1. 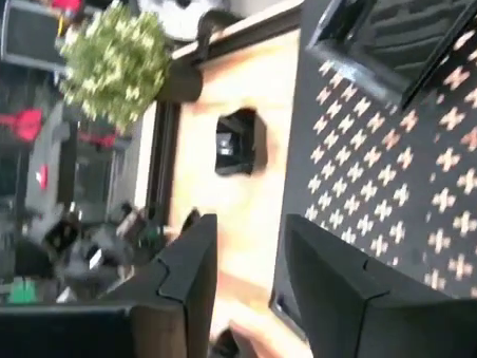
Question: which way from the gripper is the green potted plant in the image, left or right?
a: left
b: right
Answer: a

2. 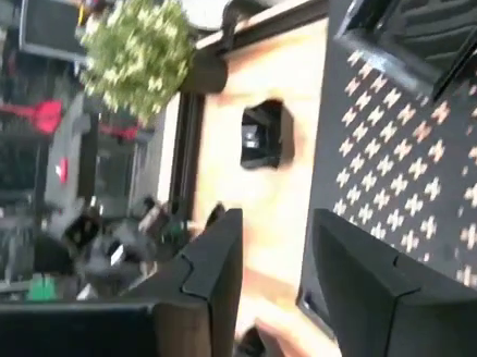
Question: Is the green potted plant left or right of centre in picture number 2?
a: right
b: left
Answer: b

